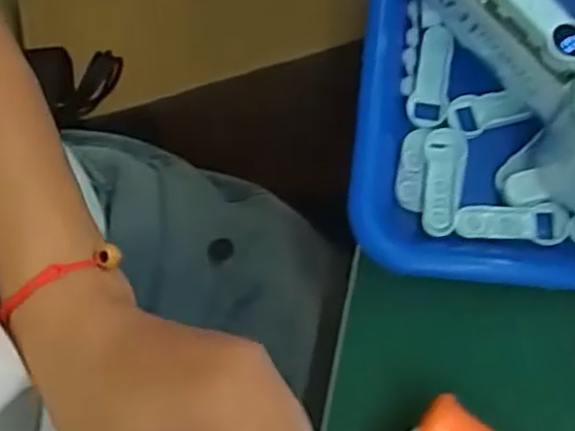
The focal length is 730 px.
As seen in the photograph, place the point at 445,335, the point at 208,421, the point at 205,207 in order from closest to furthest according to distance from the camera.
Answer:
the point at 208,421
the point at 445,335
the point at 205,207

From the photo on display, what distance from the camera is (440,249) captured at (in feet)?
1.029

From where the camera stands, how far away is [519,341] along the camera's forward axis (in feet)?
1.108

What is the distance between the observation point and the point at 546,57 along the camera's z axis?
28.4 cm

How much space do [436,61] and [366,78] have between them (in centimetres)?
4.2

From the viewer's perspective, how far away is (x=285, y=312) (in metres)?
0.427

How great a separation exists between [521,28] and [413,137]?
0.073 meters

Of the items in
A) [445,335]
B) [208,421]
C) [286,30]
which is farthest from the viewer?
[286,30]

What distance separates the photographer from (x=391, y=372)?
1.150ft

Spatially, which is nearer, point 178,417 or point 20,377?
point 178,417

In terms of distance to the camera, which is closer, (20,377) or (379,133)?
(20,377)

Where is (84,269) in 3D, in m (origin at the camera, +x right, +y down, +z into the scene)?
(-0.079, 0.021, 0.290)

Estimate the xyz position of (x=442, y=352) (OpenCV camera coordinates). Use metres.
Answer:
(0.075, 0.066, 0.348)

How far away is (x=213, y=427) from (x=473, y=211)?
0.157 m

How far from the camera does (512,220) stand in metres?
0.328

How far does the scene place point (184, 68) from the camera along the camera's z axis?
54.4 centimetres

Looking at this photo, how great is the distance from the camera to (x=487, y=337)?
13.52 inches

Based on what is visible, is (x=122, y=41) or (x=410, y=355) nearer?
(x=410, y=355)

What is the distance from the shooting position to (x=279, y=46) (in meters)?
0.541

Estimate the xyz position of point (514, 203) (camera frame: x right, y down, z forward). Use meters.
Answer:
(0.101, -0.005, 0.318)

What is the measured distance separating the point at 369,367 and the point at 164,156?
226mm

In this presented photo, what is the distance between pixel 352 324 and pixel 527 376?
0.086m

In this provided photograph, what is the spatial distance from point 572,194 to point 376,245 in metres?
0.086
